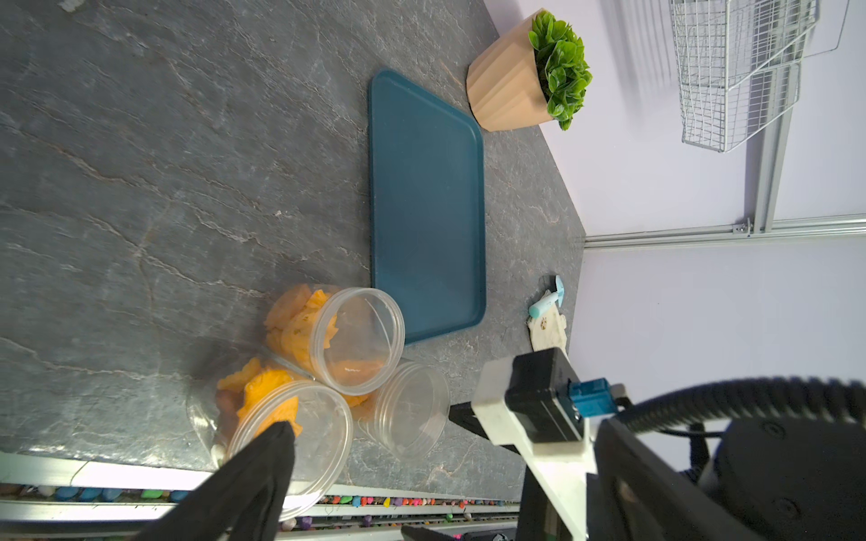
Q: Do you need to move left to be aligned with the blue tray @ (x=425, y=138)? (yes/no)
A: Yes
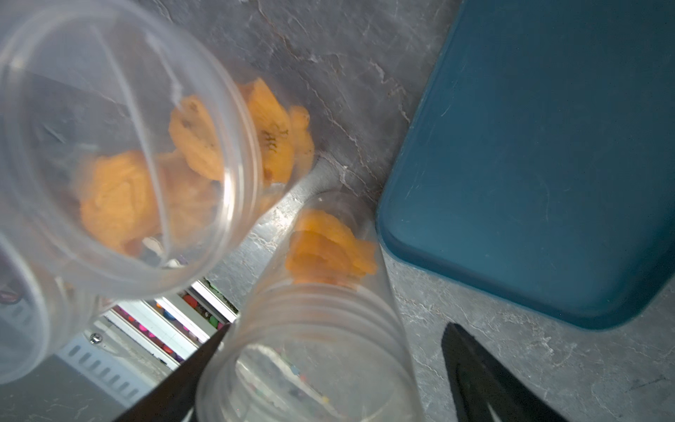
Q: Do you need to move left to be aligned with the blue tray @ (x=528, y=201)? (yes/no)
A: No
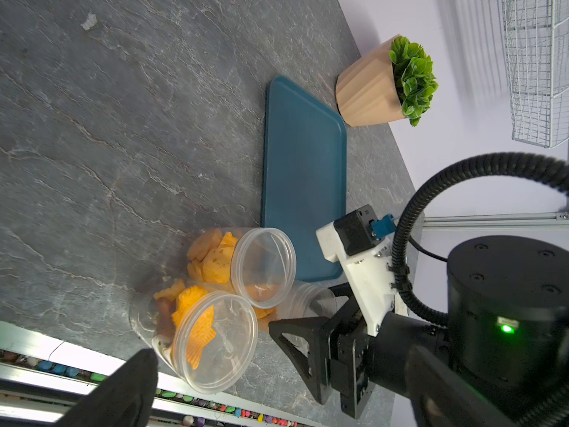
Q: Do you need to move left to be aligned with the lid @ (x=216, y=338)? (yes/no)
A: Yes
